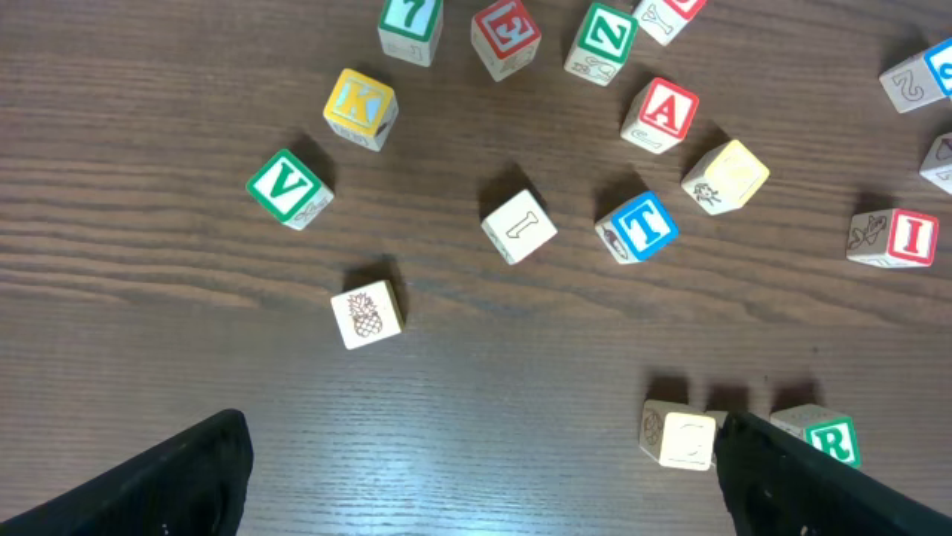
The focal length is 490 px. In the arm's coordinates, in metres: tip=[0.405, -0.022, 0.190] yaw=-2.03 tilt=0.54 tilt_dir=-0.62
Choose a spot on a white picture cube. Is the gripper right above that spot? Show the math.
White picture cube: at (516, 225)
Going straight down, the gripper lands at: (445, 348)
Offset right in the image ≈ 0.037 m
Offset up in the image ≈ 0.070 m
Image right, in the arm's axes = (cos(yaw), sin(yaw)) = (cos(-2.03), sin(-2.03)) = (-0.443, -0.896)
Image up, in the arm's axes = (-sin(yaw), cos(yaw)) = (0.896, -0.443)
Move = offset right × image right + offset up × image up = 0.037 × (-0.443, -0.896) + 0.070 × (0.896, -0.443) = (0.046, -0.064) m
New position = tip + move = (0.405, -0.022) + (0.046, -0.064) = (0.451, -0.086) m
Length of the move = √(0.046² + (-0.064)²) = 0.079 m
Lined up (within 0.02 m)? 0.079 ≥ 0.02, so no
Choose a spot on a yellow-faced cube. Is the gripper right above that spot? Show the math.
Yellow-faced cube: at (725, 179)
Going straight down, the gripper lands at: (445, 348)
Offset right in the image ≈ 0.158 m
Offset up in the image ≈ 0.099 m
Image right, in the arm's axes = (cos(yaw), sin(yaw)) = (cos(-2.03), sin(-2.03)) = (-0.443, -0.896)
Image up, in the arm's axes = (-sin(yaw), cos(yaw)) = (0.896, -0.443)
Move = offset right × image right + offset up × image up = 0.158 × (-0.443, -0.896) + 0.099 × (0.896, -0.443) = (0.019, -0.185) m
New position = tip + move = (0.405, -0.022) + (0.019, -0.185) = (0.424, -0.207) m
Length of the move = √(0.019² + (-0.185)²) = 0.186 m
Lined up (within 0.02 m)? 0.186 ≥ 0.02, so no
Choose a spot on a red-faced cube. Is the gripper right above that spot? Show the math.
Red-faced cube: at (662, 110)
Going straight down, the gripper lands at: (445, 348)
Offset right in the image ≈ 0.121 m
Offset up in the image ≈ 0.138 m
Image right, in the arm's axes = (cos(yaw), sin(yaw)) = (cos(-2.03), sin(-2.03)) = (-0.443, -0.896)
Image up, in the arm's axes = (-sin(yaw), cos(yaw)) = (0.896, -0.443)
Move = offset right × image right + offset up × image up = 0.121 × (-0.443, -0.896) + 0.138 × (0.896, -0.443) = (0.070, -0.170) m
New position = tip + move = (0.405, -0.022) + (0.070, -0.170) = (0.475, -0.192) m
Length of the move = √(0.070² + (-0.170)²) = 0.184 m
Lined up (within 0.02 m)? 0.184 ≥ 0.02, so no
